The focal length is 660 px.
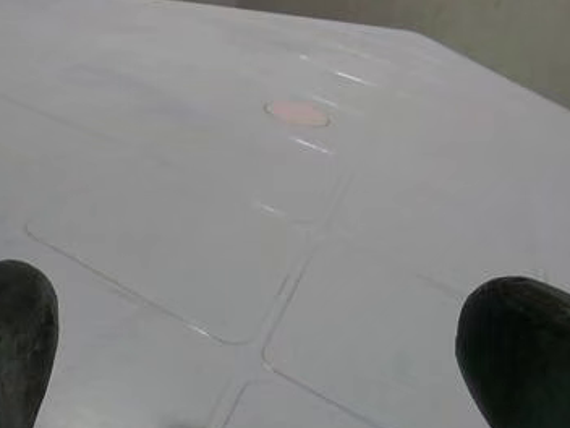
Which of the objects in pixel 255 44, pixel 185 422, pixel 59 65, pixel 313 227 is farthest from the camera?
pixel 255 44

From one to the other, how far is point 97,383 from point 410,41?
781 millimetres

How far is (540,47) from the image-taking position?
3.392 ft

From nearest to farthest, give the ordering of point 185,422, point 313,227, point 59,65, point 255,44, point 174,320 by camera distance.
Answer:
point 185,422 < point 174,320 < point 313,227 < point 59,65 < point 255,44

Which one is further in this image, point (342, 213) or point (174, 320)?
point (342, 213)

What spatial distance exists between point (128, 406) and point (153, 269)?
79 millimetres

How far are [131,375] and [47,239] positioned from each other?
87 millimetres

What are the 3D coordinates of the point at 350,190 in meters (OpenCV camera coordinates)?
(0.038, -0.013, 0.392)

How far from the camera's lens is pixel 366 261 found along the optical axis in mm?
316

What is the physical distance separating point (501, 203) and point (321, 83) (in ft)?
0.762

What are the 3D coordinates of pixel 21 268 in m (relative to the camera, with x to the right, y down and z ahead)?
(-0.040, 0.008, 0.098)

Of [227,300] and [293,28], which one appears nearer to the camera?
[227,300]

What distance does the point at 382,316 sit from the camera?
276 millimetres

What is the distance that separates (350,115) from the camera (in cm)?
53.3

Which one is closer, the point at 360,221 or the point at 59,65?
the point at 360,221

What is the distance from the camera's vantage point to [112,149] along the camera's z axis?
0.365 meters

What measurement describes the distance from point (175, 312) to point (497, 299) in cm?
16.4

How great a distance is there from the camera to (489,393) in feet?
0.322

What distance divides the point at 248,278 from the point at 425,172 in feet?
0.692

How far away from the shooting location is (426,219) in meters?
0.380

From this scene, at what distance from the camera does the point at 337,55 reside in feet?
2.415

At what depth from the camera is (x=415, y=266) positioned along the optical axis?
32.4cm

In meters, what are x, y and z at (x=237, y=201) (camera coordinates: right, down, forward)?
(-0.025, -0.006, 0.342)
